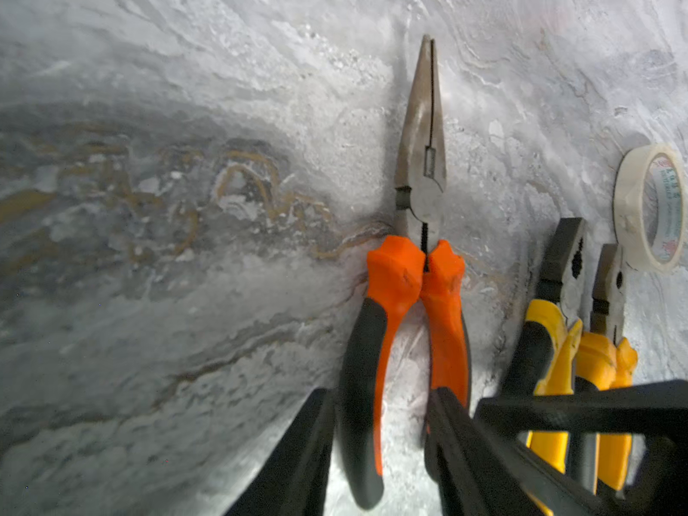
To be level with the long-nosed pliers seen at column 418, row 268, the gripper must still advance 3 cm.
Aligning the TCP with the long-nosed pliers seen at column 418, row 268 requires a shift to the right.
